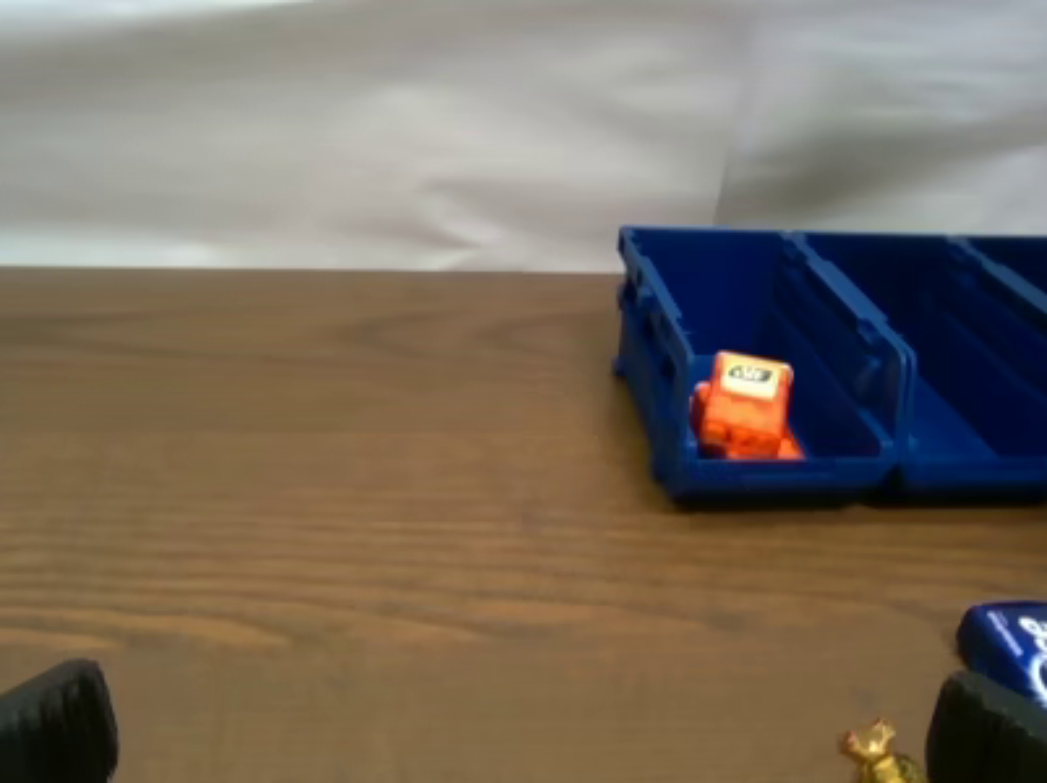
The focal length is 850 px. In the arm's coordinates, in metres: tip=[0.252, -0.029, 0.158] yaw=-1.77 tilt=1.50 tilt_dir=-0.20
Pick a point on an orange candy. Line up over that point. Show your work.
Orange candy: at (740, 403)
Where the gripper would land: below the image
Error right in the image ≈ 0.098 m
Error up in the image ≈ 0.280 m
Image right, in the arm's axes = (cos(yaw), sin(yaw)) = (cos(-1.77), sin(-1.77)) = (-0.198, -0.980)
Image up, in the arm's axes = (-sin(yaw), cos(yaw)) = (0.980, -0.198)
Move = error right × image right + error up × image up = 0.098 × (-0.198, -0.980) + 0.280 × (0.980, -0.198) = (0.255, -0.151) m
Target = tip + move = (0.252, -0.029) + (0.255, -0.151) = (0.507, -0.180) m
Length of the move = √(0.255² + (-0.151)²) = 0.296 m
Lined up before moving (within 0.02 m)? 0.296 ≥ 0.02, so no
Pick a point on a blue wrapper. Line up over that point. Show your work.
Blue wrapper: at (1024, 643)
Where the gripper would land: below the image
Error right in the image ≈ 0.184 m
Error up in the image ≈ 0.163 m
Image right, in the arm's axes = (cos(yaw), sin(yaw)) = (cos(-1.77), sin(-1.77)) = (-0.198, -0.980)
Image up, in the arm's axes = (-sin(yaw), cos(yaw)) = (0.980, -0.198)
Move = error right × image right + error up × image up = 0.184 × (-0.198, -0.980) + 0.163 × (0.980, -0.198) = (0.123, -0.213) m
Target = tip + move = (0.252, -0.029) + (0.123, -0.213) = (0.375, -0.242) m
Length of the move = √(0.123² + (-0.213)²) = 0.246 m
Lined up before moving (within 0.02 m)? 0.246 ≥ 0.02, so no
